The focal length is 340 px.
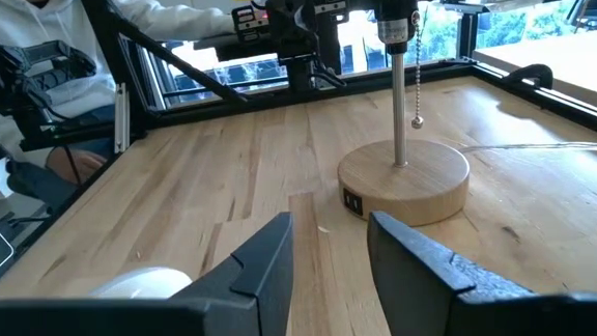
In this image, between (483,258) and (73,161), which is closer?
(483,258)

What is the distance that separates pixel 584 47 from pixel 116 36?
41.79 inches

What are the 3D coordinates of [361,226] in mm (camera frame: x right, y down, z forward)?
(64, 59, 340)

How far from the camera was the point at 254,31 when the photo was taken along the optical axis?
21.79 inches

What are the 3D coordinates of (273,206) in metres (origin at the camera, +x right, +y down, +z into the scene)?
(-0.030, 0.046, 0.396)

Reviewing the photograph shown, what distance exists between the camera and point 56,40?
73.9 cm

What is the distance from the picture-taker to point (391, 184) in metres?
0.332

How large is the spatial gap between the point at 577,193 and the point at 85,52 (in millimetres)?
952

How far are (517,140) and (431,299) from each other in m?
0.467

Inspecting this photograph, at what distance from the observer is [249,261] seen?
7.0 centimetres

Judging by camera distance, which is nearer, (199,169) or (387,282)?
(387,282)

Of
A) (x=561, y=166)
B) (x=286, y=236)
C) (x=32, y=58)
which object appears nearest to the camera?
(x=286, y=236)

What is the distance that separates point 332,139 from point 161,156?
0.993 feet

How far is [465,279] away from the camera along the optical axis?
0.202 ft

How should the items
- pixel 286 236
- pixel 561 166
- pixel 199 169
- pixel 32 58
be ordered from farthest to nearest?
pixel 32 58 > pixel 199 169 > pixel 561 166 > pixel 286 236

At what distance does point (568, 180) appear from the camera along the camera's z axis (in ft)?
1.149

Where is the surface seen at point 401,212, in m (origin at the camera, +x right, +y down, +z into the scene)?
(0.097, 0.041, 0.313)

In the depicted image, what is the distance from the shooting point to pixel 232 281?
0.062m

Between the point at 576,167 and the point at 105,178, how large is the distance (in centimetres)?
65.0

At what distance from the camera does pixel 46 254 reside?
0.380m

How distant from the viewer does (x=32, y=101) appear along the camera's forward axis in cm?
72.3

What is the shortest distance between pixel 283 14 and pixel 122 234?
1.235 feet
